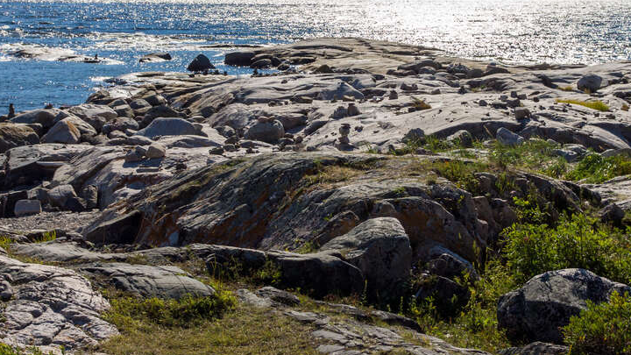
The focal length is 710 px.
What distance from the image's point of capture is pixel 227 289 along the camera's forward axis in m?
7.51

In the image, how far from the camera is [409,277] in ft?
27.5

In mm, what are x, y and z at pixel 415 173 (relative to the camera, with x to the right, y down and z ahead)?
(1487, -68, 10360)

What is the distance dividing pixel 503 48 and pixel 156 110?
47.2 m

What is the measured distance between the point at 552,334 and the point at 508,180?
12.8 ft

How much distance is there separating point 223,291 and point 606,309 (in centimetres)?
365

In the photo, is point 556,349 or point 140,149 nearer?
point 556,349

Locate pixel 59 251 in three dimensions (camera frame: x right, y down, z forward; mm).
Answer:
(-2970, 847, 8477)

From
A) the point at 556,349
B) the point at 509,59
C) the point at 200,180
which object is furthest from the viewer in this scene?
the point at 509,59

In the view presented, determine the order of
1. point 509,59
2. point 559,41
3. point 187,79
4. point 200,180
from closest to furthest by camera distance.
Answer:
1. point 200,180
2. point 187,79
3. point 509,59
4. point 559,41

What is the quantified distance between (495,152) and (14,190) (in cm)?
1274

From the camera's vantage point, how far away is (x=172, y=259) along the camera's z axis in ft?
27.4

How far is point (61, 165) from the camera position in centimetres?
2034

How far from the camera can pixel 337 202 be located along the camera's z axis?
31.5ft

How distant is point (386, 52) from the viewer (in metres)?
52.5

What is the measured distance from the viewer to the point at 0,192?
19530 millimetres

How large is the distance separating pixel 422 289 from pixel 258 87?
2337 centimetres

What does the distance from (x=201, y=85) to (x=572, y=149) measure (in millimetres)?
24285

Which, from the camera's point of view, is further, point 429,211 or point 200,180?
point 200,180

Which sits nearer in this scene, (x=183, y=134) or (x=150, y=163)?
(x=150, y=163)

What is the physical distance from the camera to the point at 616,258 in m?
8.32

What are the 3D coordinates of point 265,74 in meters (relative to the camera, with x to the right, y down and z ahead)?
(-3.05, -6.46, 44.03)

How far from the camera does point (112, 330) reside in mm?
6145
